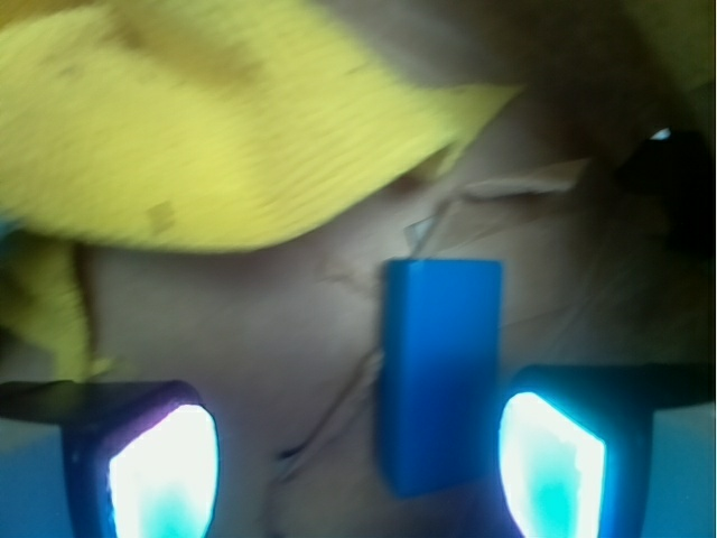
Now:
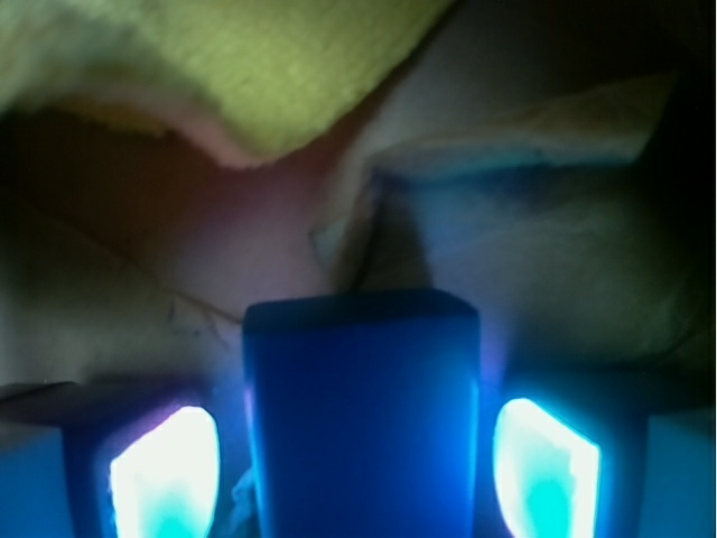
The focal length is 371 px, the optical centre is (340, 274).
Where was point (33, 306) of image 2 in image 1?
[228, 262]
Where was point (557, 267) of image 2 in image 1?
[532, 251]
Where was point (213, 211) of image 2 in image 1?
[354, 210]
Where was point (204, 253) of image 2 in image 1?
[346, 234]
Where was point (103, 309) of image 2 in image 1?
[278, 266]
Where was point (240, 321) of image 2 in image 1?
[364, 275]
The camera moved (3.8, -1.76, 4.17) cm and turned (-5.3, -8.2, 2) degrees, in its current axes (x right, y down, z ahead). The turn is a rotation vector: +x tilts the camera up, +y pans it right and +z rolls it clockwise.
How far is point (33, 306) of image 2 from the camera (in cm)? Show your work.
In image 1: (228, 262)
Lens distortion: too large to triangulate
Depth by eye: about 6.1 cm
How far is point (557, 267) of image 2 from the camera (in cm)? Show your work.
In image 1: (532, 251)
Lens distortion: small
Without the rotation = (532, 251) rotated by (5.3, 8.2, -2) degrees = (606, 204)
Shift in y = 204 - 267 = -63 px
Pixels from centre = 204 - 274 = -70 px
Depth = (focal length * move down - pixels from centre * move ahead) / shift = (371 * (-1.76) - (-70) * 4.17) / (-63) = (-652.96 - (-291.9)) / (-63) = -361.06 / (-63) = 5.7 cm
